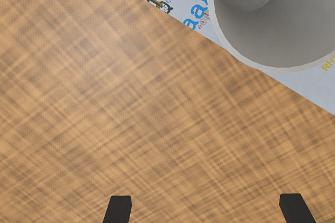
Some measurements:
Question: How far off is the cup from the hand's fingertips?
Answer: 14.3 cm

